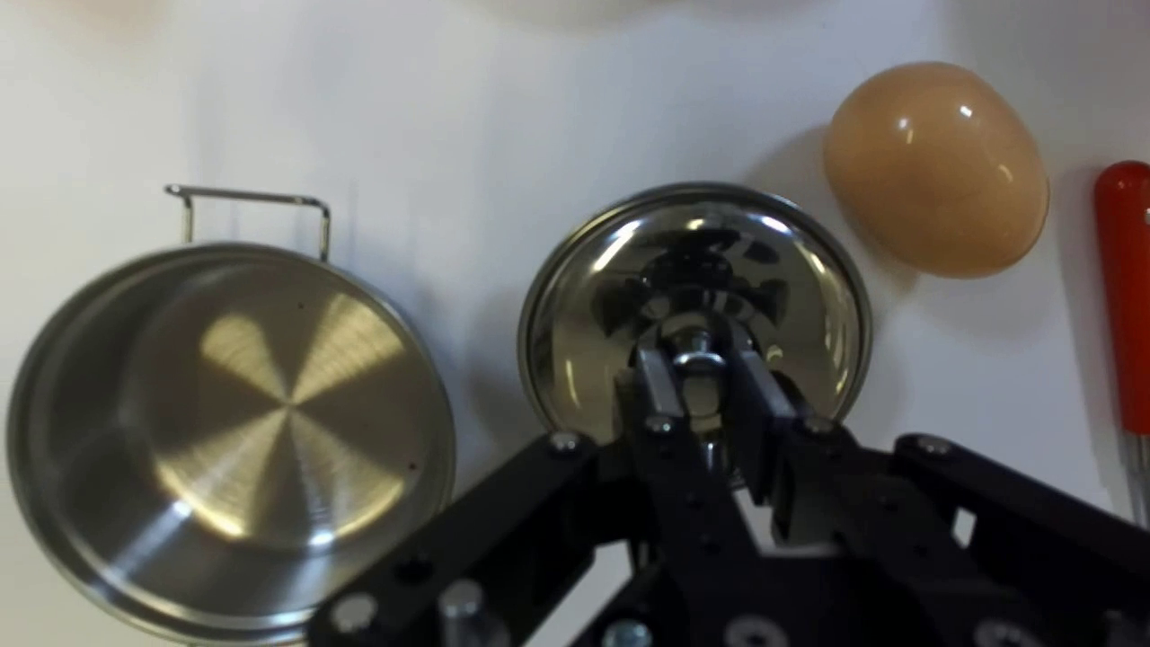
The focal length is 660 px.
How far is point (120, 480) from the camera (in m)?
0.167
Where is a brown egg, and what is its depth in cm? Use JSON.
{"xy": [938, 172], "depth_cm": 15.7}
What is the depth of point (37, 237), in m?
0.175
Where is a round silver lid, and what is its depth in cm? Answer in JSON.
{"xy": [579, 305], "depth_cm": 17.4}
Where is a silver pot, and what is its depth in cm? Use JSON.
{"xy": [67, 531], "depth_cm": 15.4}
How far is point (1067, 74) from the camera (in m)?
0.190
